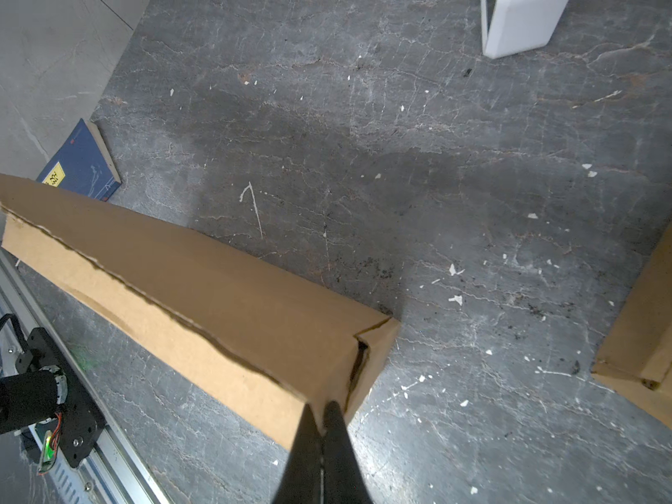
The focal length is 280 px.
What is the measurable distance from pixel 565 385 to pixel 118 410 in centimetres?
48.6

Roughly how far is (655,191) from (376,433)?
28.6 centimetres

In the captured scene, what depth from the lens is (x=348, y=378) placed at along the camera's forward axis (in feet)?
0.339

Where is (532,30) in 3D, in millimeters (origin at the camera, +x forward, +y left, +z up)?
(233, -155, 165)

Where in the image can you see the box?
[208, 288]

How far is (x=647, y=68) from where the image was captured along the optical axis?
0.238 metres

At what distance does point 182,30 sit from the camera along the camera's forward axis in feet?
1.346

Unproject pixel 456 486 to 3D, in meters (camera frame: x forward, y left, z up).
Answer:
(0.237, -0.098, -0.181)

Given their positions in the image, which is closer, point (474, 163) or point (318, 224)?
point (474, 163)

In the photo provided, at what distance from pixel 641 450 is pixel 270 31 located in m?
0.516

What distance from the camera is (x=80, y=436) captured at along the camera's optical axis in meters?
0.355

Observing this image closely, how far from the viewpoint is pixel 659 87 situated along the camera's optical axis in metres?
0.234

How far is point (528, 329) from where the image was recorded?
23.7 centimetres

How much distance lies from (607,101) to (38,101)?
765mm

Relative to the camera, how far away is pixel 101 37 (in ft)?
1.573

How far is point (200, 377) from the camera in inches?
3.72

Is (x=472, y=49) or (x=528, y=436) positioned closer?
(x=528, y=436)

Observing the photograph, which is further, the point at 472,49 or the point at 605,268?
the point at 472,49
